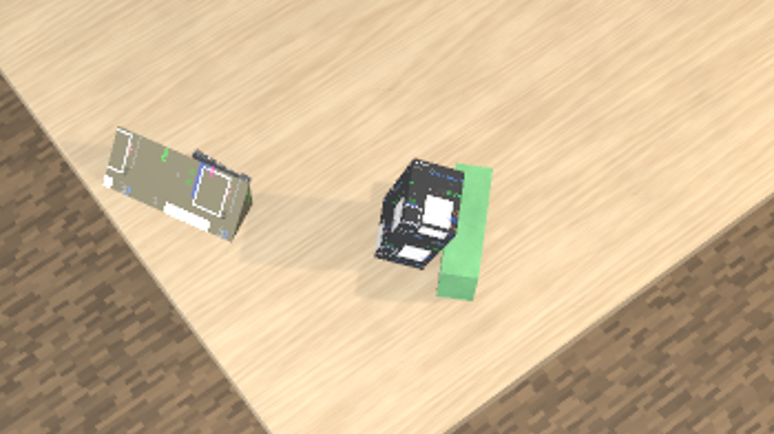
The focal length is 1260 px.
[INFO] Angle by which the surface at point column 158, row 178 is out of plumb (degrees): 45 deg
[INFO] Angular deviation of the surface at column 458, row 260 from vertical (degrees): 90 deg
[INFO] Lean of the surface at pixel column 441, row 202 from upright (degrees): 74 deg
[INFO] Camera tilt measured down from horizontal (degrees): 65 deg
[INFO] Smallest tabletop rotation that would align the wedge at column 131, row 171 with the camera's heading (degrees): 69 deg
